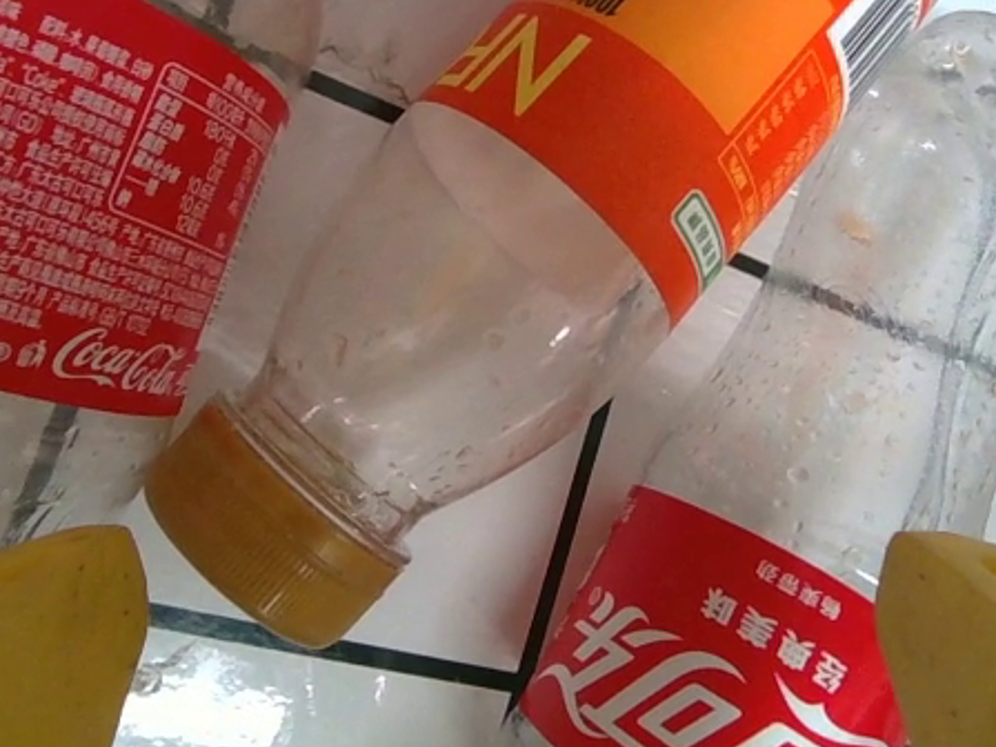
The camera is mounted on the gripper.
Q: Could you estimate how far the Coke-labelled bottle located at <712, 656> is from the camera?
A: 5.3 inches.
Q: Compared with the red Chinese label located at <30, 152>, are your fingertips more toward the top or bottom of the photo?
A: Bottom.
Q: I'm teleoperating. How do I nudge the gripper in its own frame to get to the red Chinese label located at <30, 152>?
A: 2.0 inches left, 1.6 inches up, 0.7 inches forward.
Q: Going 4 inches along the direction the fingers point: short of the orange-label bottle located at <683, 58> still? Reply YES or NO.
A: NO.
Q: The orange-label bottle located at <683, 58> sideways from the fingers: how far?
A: 1.0 inches right.
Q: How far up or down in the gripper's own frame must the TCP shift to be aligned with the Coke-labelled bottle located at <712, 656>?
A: 1.7 inches down.
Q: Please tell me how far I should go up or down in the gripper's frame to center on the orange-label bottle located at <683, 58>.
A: 1.6 inches up.
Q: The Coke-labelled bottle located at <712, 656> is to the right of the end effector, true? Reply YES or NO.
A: YES.
